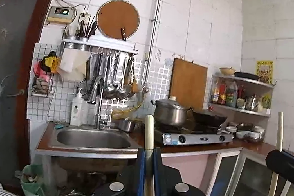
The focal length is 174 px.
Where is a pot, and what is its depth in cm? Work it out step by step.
Location: (174, 112)
Edges: (155, 108), (186, 116)
Size in the image = √((186 − 155)² + (116 − 108)²) = 32 px
Real size ≈ 23.5 cm
Distance = focal length × real size ÷ size in the image = 174 × 23.5 ÷ 32 = 127.8 cm
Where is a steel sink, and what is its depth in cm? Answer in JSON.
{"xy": [92, 139], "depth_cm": 104.9}
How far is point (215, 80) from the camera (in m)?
1.83
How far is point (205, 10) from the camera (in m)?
1.68
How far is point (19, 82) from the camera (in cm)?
106.2
